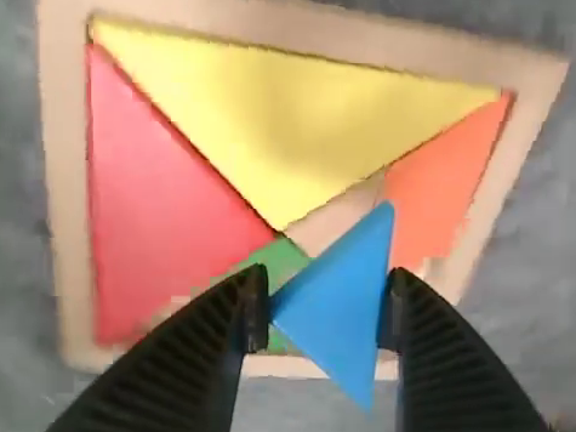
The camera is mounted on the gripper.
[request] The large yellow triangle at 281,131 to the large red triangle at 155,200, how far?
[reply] about 0.038 metres
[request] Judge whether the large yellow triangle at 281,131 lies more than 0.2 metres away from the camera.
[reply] no
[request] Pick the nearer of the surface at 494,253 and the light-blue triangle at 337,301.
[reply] the light-blue triangle at 337,301
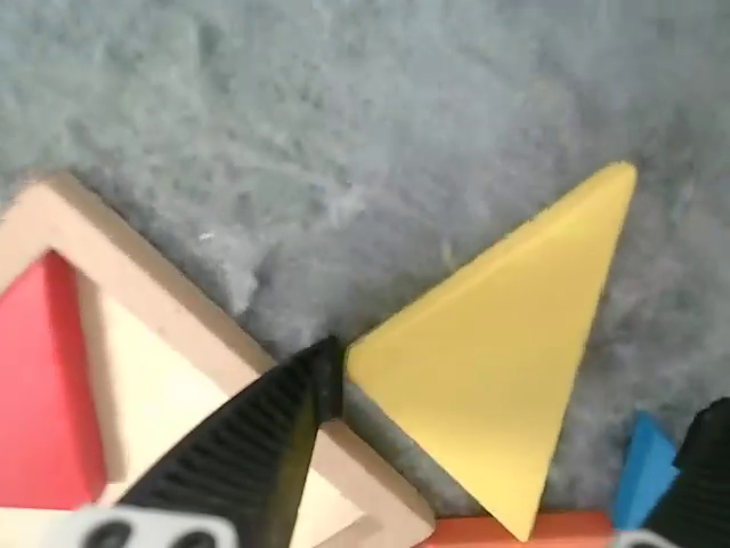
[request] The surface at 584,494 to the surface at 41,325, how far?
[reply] about 0.136 metres
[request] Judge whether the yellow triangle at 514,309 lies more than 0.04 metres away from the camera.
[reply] yes
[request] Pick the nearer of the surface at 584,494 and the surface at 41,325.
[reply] the surface at 41,325
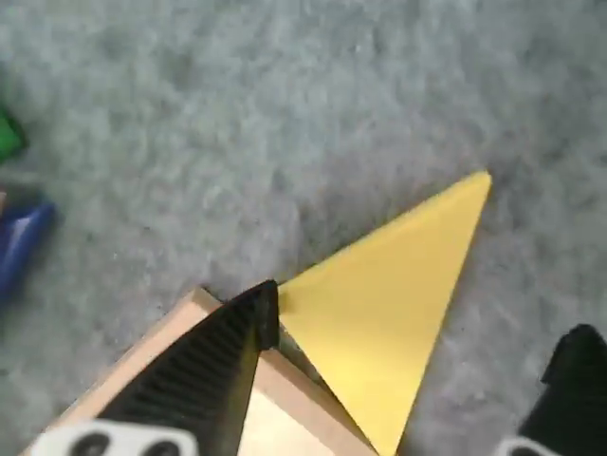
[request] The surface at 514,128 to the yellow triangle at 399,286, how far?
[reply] about 0.052 metres
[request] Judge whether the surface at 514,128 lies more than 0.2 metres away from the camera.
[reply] no
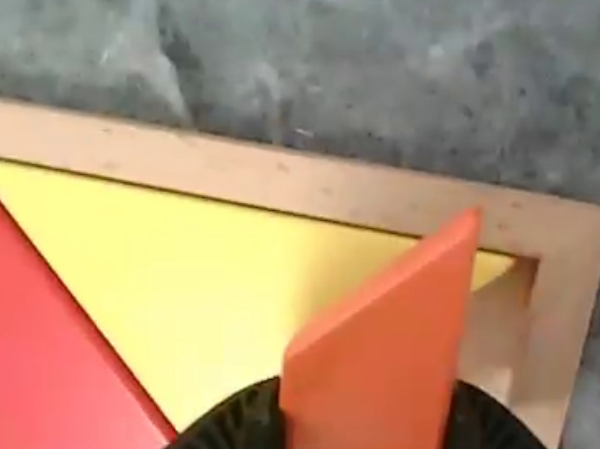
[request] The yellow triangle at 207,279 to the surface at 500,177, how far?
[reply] about 0.055 metres
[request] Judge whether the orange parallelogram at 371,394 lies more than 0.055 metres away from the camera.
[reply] yes
